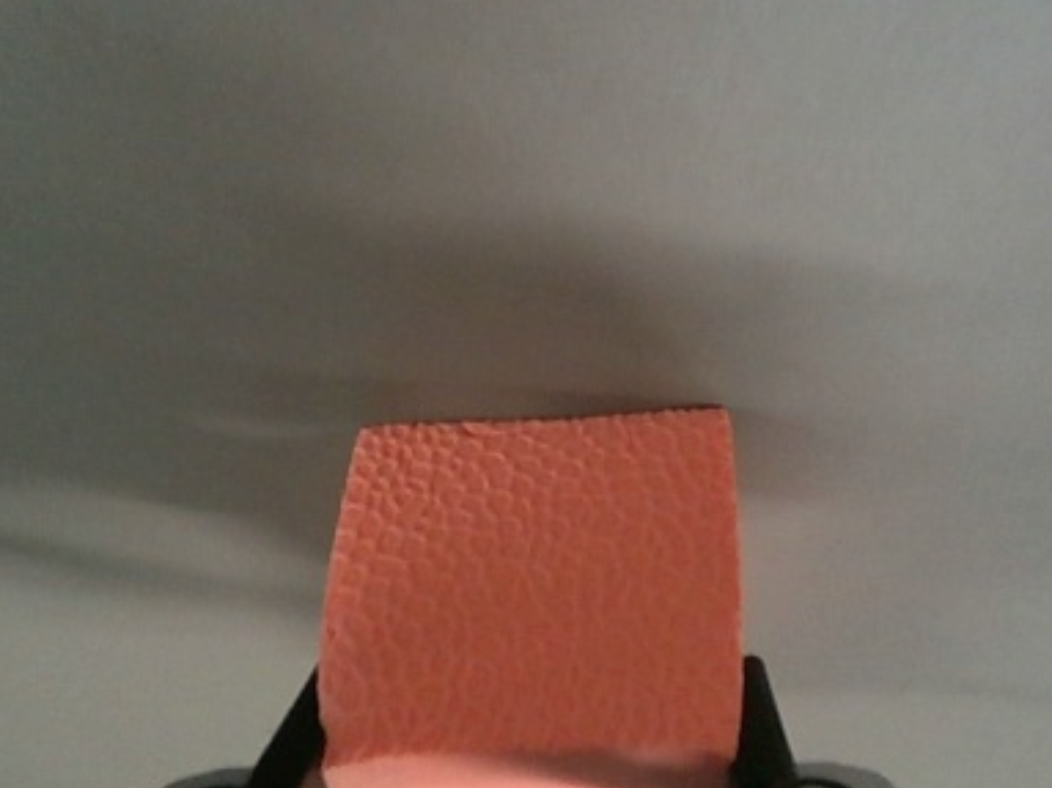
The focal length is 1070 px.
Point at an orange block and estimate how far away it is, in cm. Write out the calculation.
Location: (528, 671)
Edges: (319, 693), (739, 683)
Size in pixels = √((739 - 319)² + (693 - 683)²) = 420 px
Physical size ≈ 5.2 cm
Distance = focal length × physical size / size in pixels = 1070 × 5.2 / 420 = 13.2 cm
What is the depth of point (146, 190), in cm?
14.5
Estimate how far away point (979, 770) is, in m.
0.23
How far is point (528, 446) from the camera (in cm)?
15.3
